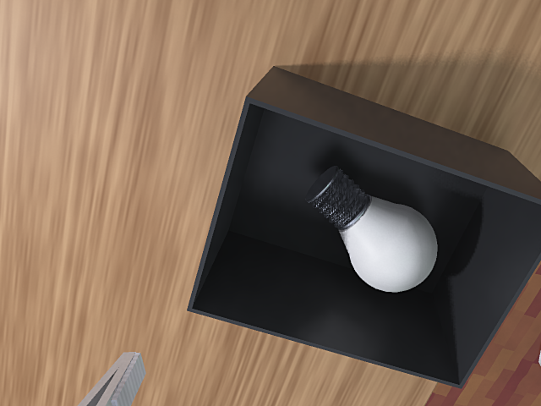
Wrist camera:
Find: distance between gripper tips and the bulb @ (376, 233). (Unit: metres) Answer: approx. 0.124 m
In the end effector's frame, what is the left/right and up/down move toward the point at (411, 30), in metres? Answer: right 0.040 m; up 0.068 m
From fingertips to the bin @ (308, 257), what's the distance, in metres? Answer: approx. 0.171 m
